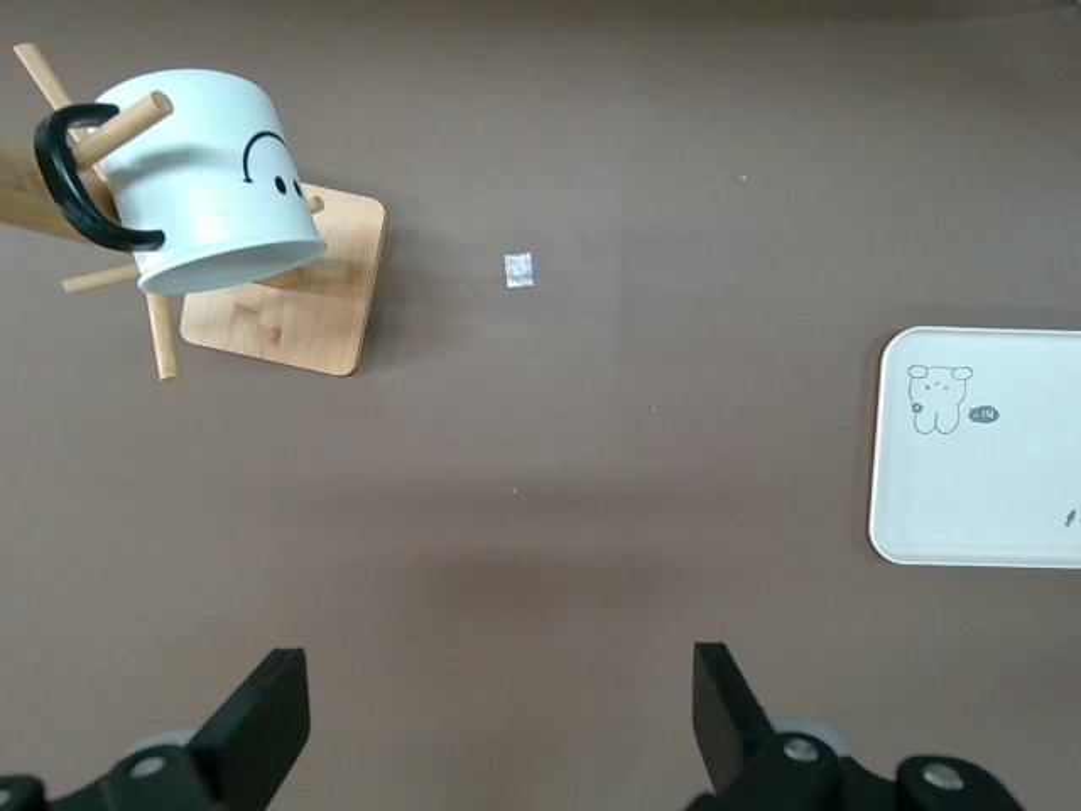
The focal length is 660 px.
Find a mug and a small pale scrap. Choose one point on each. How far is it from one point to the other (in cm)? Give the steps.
Mug: pixel (208, 193), depth: about 30.2 cm
Small pale scrap: pixel (516, 262), depth: about 58.8 cm
Gap across the image: about 13.4 cm
Depth gap = 58.8 - 30.2 = 28.6 cm
Distance = sqrt(gap across the image^2 + depth gap^2) = sqrt(13.4^2 + 28.6^2) = 31.6 cm
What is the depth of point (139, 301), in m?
0.590
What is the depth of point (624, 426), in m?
0.602
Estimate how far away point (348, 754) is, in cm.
63.0
